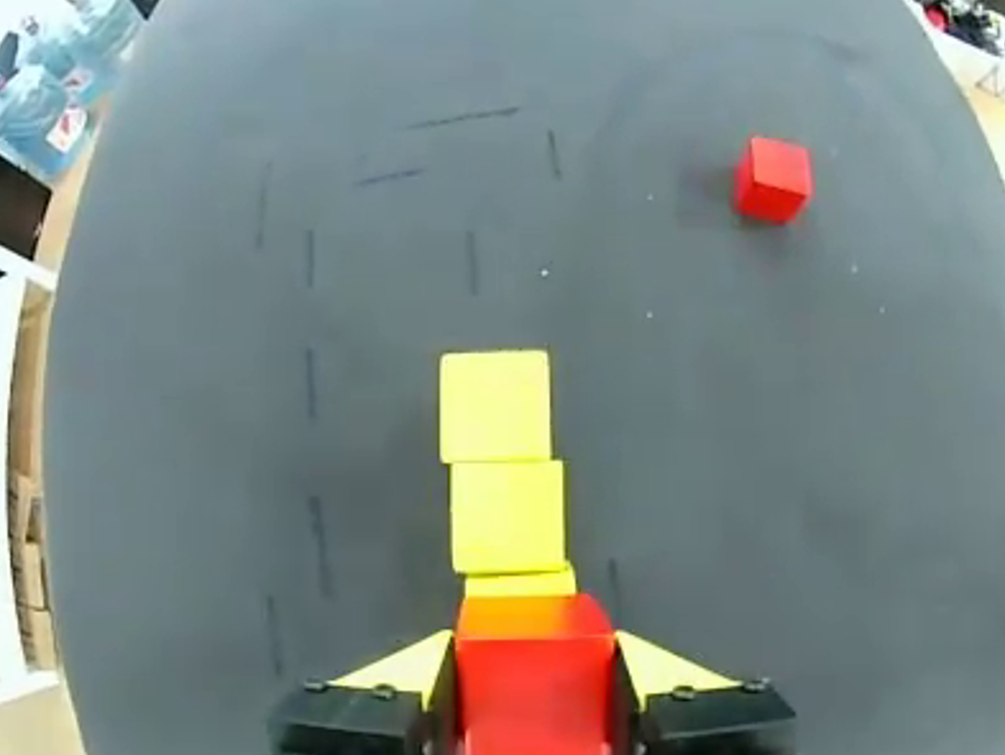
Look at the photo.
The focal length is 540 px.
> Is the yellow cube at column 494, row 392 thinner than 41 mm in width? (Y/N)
Y
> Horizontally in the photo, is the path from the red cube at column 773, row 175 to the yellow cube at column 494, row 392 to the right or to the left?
left
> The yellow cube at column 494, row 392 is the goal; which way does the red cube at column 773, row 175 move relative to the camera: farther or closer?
closer
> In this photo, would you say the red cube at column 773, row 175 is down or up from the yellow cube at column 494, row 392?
up
